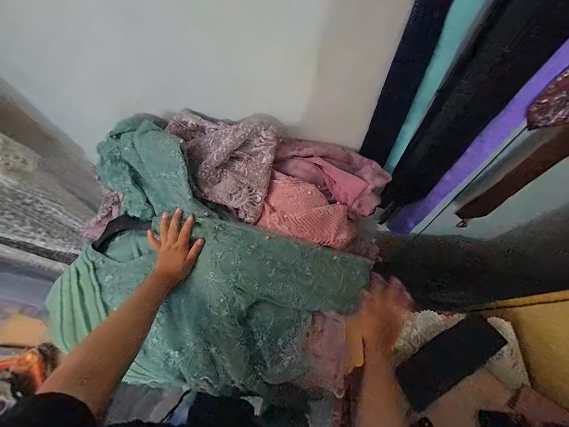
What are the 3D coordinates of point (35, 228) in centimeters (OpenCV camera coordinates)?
(-62.9, 3.7, 62.6)

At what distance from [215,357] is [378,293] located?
1.198 ft

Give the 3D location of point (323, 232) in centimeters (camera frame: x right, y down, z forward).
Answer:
(7.6, 3.7, 48.7)

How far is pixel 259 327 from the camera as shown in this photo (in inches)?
19.00

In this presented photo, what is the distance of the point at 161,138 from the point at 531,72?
0.56 m

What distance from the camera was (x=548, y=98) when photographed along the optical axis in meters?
0.35

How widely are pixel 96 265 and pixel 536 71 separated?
2.802 ft

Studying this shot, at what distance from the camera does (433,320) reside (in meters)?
0.64

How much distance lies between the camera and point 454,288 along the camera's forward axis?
0.81m

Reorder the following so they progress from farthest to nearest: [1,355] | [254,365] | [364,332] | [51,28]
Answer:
[1,355] → [364,332] → [254,365] → [51,28]

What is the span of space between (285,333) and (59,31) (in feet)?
2.02

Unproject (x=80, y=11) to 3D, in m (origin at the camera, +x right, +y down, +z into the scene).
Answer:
(-0.309, -0.307, 0.375)

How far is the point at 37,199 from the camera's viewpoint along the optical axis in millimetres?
595

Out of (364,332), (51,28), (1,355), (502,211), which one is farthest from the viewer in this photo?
(1,355)

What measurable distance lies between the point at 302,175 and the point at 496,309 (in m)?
0.72

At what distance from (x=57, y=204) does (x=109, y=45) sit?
0.43m

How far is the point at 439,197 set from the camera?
0.61 meters

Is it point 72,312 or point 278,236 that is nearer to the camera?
point 278,236

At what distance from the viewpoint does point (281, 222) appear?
1.522ft

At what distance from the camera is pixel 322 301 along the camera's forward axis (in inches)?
20.56

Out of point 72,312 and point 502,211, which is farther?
point 502,211

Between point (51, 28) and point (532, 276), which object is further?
point (532, 276)

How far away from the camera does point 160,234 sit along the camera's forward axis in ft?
1.69
